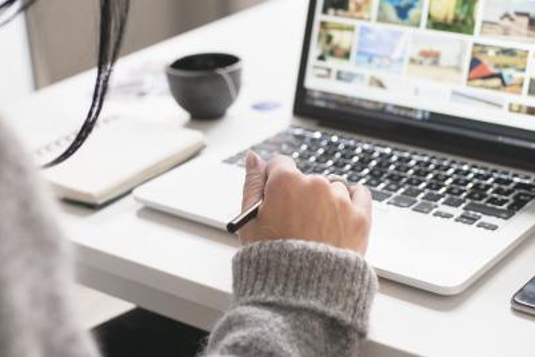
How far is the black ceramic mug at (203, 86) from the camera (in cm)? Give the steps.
Edges: (166, 79), (242, 79)
Actual span: about 8.8 cm
Span in pixels = 242 - 166 = 76 px
Focal length: about 1060 px
Distance from the camera = focal length * actual span / span in pixels = 1060 * 8.8 / 76 = 122.7 cm
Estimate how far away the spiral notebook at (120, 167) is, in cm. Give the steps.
Edges: (56, 196), (200, 132)
Actual span: about 16.4 cm
Span in pixels = sqrt((200 - 56)^2 + (196 - 132)^2) = 158 px
Distance from the camera = focal length * actual span / span in pixels = 1060 * 16.4 / 158 = 110.0 cm
